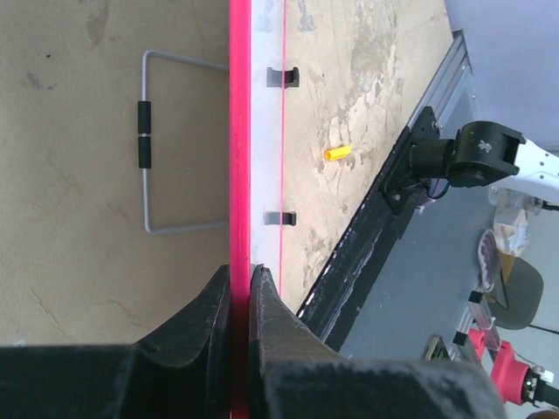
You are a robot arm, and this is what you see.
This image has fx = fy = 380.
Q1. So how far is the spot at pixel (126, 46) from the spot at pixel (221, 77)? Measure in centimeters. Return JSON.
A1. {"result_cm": 9.4}

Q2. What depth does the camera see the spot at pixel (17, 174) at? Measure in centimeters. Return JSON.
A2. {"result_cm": 24.9}

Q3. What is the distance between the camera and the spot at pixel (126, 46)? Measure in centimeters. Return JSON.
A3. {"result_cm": 29.3}

